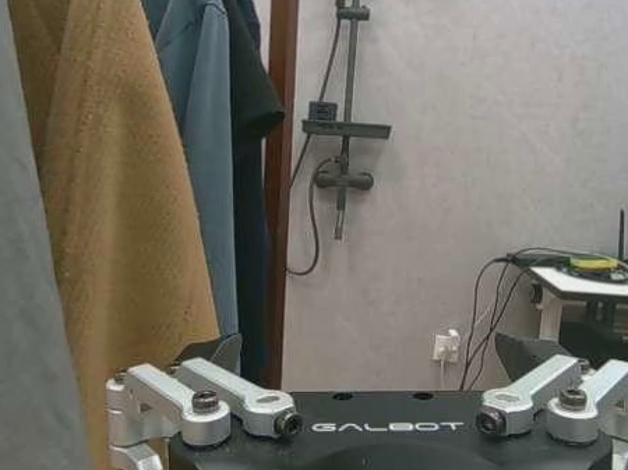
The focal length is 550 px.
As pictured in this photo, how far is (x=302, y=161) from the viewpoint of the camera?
5.913ft

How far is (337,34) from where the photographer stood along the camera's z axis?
1.733 meters

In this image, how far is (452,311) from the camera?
1843mm

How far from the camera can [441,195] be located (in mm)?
1790

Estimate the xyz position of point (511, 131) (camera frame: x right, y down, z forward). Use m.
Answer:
(0.639, -0.335, 1.739)

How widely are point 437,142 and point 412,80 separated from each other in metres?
0.218

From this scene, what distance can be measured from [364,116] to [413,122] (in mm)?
159

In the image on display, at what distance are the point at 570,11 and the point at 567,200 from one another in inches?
23.55

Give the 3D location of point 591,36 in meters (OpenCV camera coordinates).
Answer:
(0.878, -0.629, 1.673)

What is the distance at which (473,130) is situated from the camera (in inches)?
68.88

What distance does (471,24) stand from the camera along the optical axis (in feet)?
5.583

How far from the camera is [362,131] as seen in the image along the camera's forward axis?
1.658 meters

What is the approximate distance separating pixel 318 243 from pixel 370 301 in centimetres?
26.5

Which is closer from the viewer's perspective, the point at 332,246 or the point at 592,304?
the point at 592,304

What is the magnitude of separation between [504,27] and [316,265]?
3.223ft

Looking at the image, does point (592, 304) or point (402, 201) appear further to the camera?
point (402, 201)

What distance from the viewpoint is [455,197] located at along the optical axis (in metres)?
1.787

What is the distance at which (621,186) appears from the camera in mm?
1733

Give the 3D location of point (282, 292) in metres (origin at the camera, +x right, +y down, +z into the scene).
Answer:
(-0.057, 0.104, 1.019)

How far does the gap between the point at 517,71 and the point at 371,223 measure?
0.675 metres
